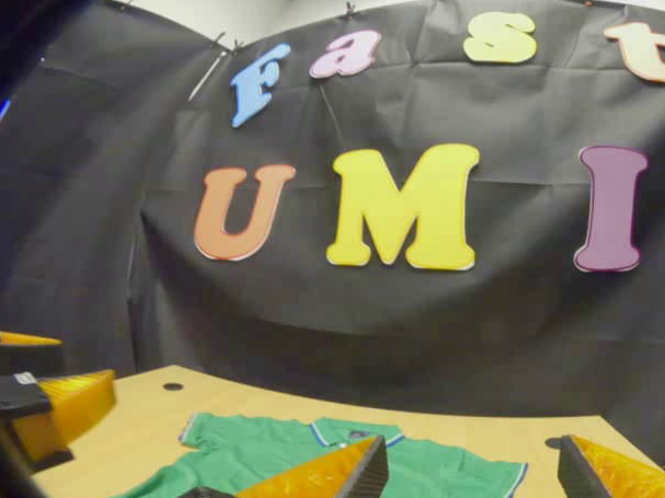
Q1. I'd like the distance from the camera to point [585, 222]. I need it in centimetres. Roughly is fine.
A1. about 56 cm

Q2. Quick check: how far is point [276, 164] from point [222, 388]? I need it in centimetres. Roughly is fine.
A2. about 67 cm

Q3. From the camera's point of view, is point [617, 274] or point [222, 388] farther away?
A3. point [222, 388]

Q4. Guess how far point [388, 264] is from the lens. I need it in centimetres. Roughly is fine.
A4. about 76 cm

